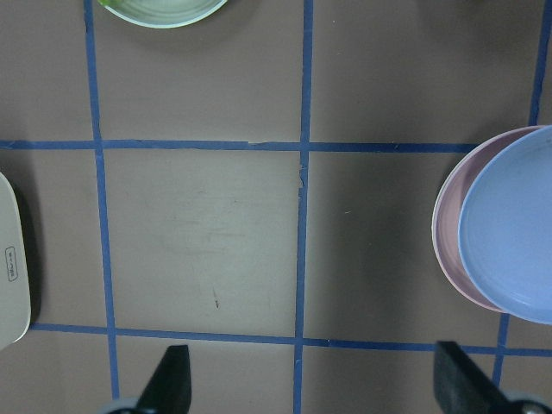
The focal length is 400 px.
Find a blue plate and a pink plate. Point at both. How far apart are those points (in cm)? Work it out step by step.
Blue plate: pixel (504, 226), depth ≈ 44.3 cm
Pink plate: pixel (459, 181), depth ≈ 42.9 cm
Offset across the image ≈ 7.5 cm
Depth offset = 44.3 - 42.9 = 1.4 cm
Straight-line distance = √(offset across the image² + depth offset²) = √(7.5² + 1.4²) = 7.6 cm
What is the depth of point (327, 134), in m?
0.447
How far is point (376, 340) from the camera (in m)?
0.490
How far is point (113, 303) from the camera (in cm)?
50.8
